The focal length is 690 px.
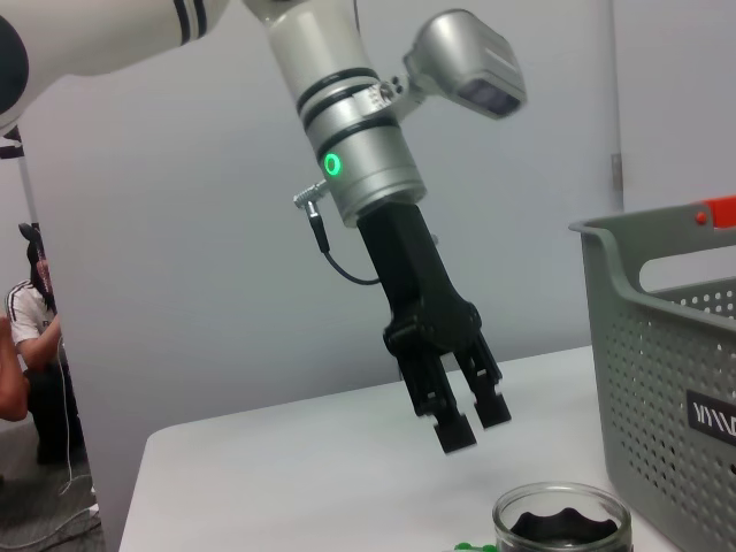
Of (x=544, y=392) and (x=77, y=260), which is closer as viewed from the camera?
(x=544, y=392)

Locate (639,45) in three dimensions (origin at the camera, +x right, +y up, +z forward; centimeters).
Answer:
(30.1, 26.6, 80.1)

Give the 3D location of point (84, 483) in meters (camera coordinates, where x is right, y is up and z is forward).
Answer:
(-0.923, -0.651, 2.233)

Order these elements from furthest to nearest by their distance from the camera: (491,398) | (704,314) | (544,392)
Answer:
(544,392) > (491,398) > (704,314)

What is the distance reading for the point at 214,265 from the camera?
2.853ft

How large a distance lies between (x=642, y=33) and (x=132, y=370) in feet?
2.397

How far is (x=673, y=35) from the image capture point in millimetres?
755

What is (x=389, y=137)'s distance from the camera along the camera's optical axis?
0.458m

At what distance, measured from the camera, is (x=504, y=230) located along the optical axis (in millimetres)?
882

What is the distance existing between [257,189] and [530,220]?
0.344 metres

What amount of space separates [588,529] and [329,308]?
51.9 cm

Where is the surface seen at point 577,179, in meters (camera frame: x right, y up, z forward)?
(0.253, 0.123, 0.872)

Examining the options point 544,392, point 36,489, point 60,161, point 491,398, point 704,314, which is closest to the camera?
point 704,314

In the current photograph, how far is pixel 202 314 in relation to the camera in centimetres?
88.1

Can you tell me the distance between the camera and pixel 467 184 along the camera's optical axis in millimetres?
868

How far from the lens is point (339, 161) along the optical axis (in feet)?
1.493

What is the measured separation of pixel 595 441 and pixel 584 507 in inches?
7.18

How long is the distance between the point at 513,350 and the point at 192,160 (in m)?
0.471

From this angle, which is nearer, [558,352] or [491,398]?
[491,398]

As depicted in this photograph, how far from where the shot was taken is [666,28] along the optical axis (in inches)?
29.99

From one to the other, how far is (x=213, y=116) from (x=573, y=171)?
445mm

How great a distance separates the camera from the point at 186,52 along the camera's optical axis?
2.682ft
